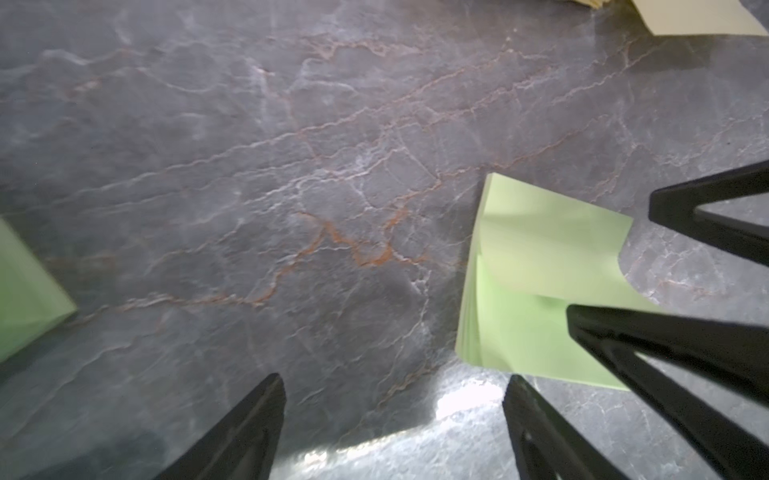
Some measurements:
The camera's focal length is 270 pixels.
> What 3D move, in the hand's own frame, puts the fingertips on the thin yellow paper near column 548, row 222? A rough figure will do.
It needs 3 inches to the right, 1 inch up and 2 inches forward.
